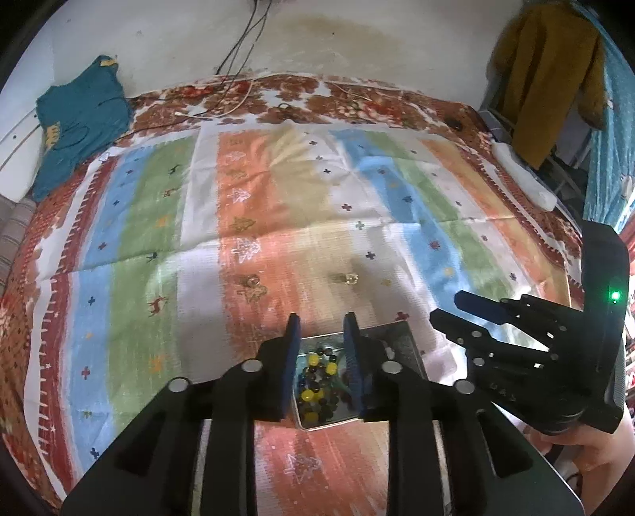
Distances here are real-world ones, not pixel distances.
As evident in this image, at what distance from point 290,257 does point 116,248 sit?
12.09 inches

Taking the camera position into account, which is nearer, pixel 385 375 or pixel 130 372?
pixel 385 375

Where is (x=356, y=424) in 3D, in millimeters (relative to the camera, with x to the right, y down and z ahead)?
(40, 190, 236)

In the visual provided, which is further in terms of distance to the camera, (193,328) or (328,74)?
(328,74)

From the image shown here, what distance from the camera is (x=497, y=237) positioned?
1.643 ft

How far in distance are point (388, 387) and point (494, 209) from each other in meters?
0.738

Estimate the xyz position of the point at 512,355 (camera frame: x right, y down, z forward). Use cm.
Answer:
(11.2, 5.5, 10.4)

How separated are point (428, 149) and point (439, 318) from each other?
727 millimetres

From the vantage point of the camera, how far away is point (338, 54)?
716 mm

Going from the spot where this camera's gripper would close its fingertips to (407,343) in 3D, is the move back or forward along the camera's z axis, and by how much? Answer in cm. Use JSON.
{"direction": "forward", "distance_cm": 12.0}

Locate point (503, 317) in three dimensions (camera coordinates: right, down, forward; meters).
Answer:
(0.150, 0.046, 0.156)

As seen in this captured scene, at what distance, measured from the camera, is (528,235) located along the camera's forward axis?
0.553m

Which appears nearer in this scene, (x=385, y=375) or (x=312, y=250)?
(x=385, y=375)

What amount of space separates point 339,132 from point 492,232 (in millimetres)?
505

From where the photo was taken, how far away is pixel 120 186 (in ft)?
1.260

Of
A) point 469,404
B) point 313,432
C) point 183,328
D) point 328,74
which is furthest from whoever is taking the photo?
point 328,74

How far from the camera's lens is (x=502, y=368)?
10.1 centimetres

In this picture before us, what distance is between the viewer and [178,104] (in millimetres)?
594

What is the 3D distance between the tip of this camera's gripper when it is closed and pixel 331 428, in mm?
185

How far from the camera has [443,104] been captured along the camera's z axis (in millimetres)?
895

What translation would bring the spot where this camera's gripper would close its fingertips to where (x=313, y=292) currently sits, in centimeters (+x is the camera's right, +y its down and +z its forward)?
(-1.1, 0.8, 20.8)

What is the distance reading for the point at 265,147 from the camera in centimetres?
52.0

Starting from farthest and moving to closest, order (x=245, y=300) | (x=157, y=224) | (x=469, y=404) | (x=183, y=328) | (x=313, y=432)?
(x=157, y=224)
(x=245, y=300)
(x=183, y=328)
(x=313, y=432)
(x=469, y=404)

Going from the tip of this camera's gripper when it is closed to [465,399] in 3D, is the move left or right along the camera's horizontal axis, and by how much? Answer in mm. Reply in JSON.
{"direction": "right", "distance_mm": 45}

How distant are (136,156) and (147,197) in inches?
8.25

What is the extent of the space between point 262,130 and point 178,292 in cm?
48.7

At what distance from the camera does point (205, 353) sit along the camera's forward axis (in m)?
0.253
